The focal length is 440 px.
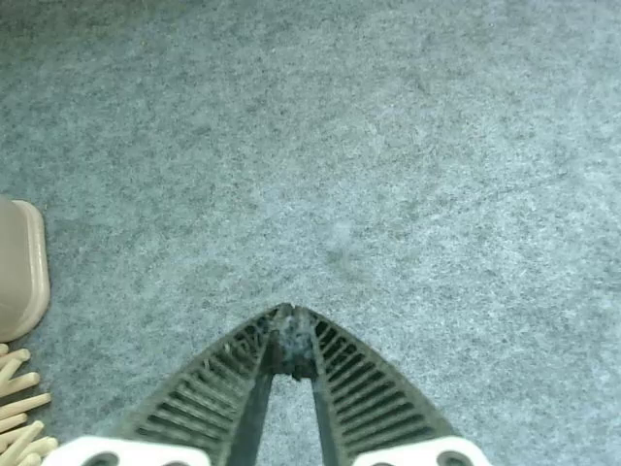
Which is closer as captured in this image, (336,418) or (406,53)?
(336,418)

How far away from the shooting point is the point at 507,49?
242 millimetres

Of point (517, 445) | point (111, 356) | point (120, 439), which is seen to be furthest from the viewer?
point (111, 356)

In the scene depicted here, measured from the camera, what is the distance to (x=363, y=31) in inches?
10.07

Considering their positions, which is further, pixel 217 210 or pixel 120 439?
pixel 217 210

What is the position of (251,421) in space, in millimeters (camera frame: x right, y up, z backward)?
(-15, -39, -92)

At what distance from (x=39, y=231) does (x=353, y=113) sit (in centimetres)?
16.8

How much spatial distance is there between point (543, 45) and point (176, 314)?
238 millimetres

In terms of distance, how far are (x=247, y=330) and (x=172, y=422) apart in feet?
0.11

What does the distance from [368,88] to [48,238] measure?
7.10 inches

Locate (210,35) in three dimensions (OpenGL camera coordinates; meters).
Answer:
(-0.067, 0.119, -0.264)

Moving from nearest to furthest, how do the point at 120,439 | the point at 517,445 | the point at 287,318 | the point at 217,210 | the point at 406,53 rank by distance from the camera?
1. the point at 120,439
2. the point at 287,318
3. the point at 517,445
4. the point at 217,210
5. the point at 406,53

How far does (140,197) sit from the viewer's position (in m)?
0.22

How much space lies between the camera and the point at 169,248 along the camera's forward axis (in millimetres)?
208

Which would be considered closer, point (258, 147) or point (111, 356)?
point (111, 356)

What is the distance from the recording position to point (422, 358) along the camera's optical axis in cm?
17.8

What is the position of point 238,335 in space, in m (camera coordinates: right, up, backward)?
(-0.021, -0.026, -0.111)

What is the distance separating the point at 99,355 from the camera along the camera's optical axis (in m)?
0.19

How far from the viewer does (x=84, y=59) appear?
263 millimetres

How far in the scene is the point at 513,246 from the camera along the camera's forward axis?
19.5 centimetres

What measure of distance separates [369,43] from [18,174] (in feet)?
0.67

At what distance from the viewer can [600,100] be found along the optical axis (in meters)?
0.22

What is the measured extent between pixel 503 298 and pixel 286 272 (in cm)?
9.4
